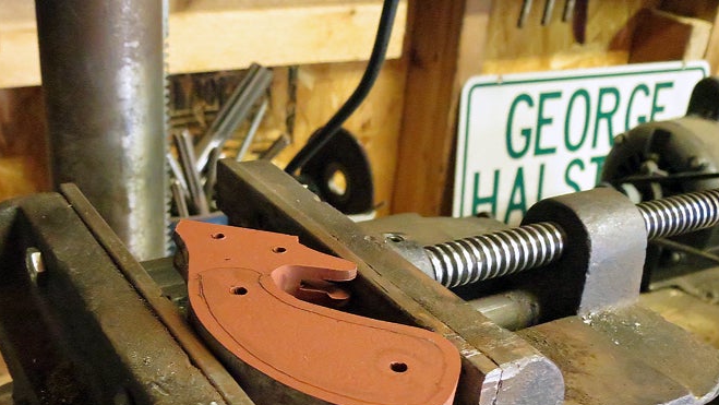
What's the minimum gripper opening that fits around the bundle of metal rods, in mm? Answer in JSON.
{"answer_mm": 71}
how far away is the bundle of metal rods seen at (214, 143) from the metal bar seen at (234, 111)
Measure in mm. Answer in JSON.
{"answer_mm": 29}
